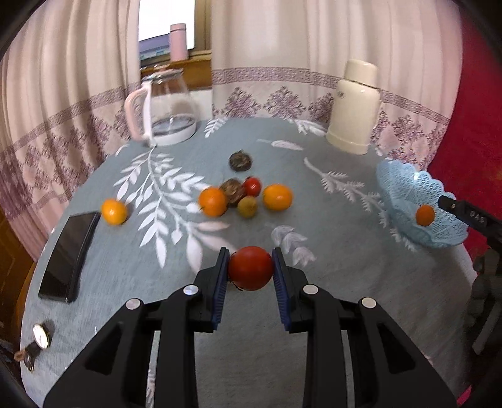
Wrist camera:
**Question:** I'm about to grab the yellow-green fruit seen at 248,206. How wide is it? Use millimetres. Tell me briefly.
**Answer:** Probably around 26 millimeters.

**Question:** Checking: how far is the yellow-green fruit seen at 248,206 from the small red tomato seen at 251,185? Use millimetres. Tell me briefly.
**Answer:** About 44 millimeters, straight-line.

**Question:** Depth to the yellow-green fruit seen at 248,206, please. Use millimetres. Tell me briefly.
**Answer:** The camera is 250 millimeters from the yellow-green fruit seen at 248,206.

